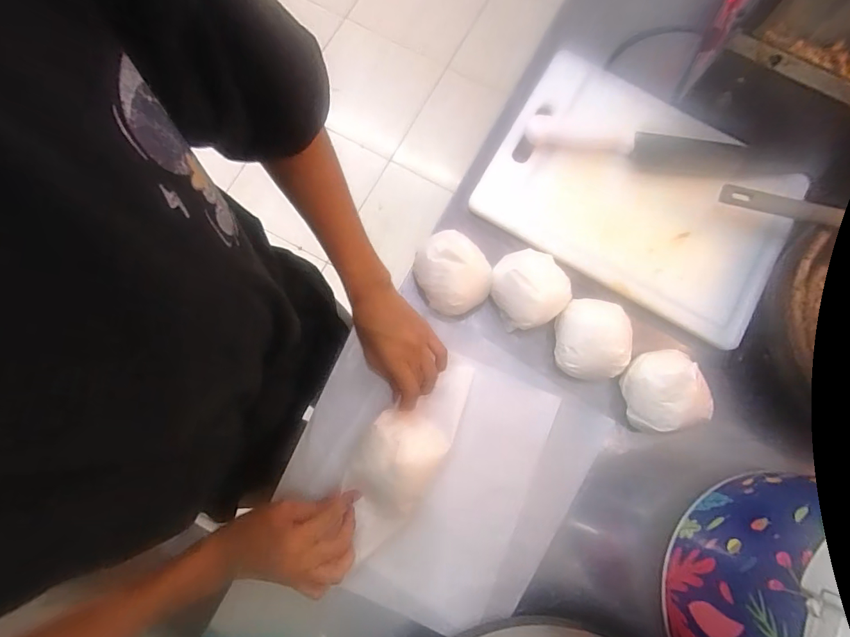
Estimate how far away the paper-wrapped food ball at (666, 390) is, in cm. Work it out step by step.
Endpoints: (620, 390), (710, 390)
Physical size ≈ 9.6 cm
Size in pixels = 710 - 620 = 90 px
Focal length ≈ 450 px
Depth = focal length · physical size / size in pixels = 450 · 9.6 / 90 = 48.0 cm
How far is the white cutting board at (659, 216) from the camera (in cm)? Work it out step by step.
Endpoints: (511, 128), (773, 268)
Physical size ≈ 34.4 cm
Size in pixels = √((773 - 511)² + (268 - 128)²) = 297 px
Depth = focal length · physical size / size in pixels = 450 · 34.4 / 297 = 52.1 cm
